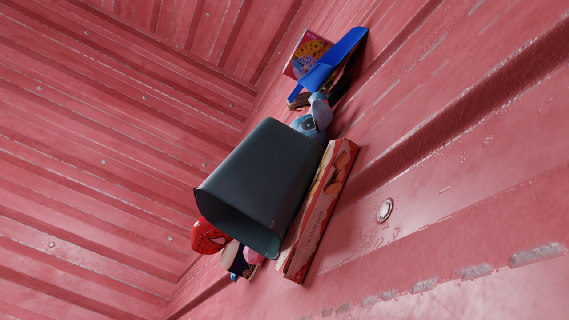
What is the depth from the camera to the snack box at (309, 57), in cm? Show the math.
Edge pixels: (319, 35), (294, 81)
Actual span across the line of sight ≈ 15.2 cm
Span in the image = √((319 − 294)² + (81 − 35)²) = 52 px
Focal length ≈ 410 px
Distance = focal length × actual span / span in the image = 410 × 15.2 / 52 = 119.8 cm
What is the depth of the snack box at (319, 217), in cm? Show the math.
Edge pixels: (347, 139), (287, 279)
Actual span across the line of sight ≈ 28.4 cm
Span in the image = √((347 − 287)² + (279 − 139)²) = 152 px
Distance = focal length × actual span / span in the image = 410 × 28.4 / 152 = 76.6 cm
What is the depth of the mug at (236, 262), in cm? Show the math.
Edge pixels: (222, 250), (255, 272)
Actual span across the line of sight ≈ 10.5 cm
Span in the image = √((255 − 222)² + (272 − 250)²) = 40 px
Distance = focal length × actual span / span in the image = 410 × 10.5 / 40 = 107.6 cm
